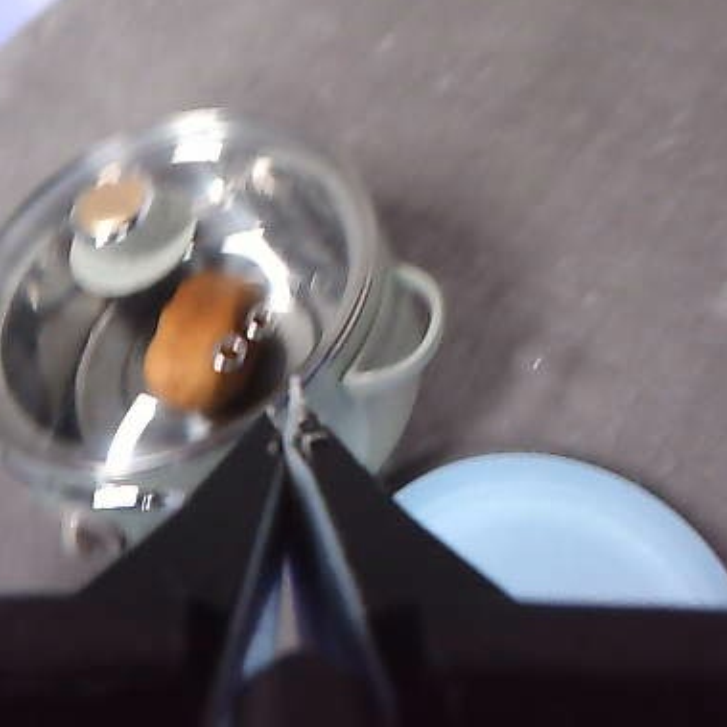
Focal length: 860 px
Operator: does the light-blue plate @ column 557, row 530 fall within 71 cm of gripper tips
Robot: Yep.
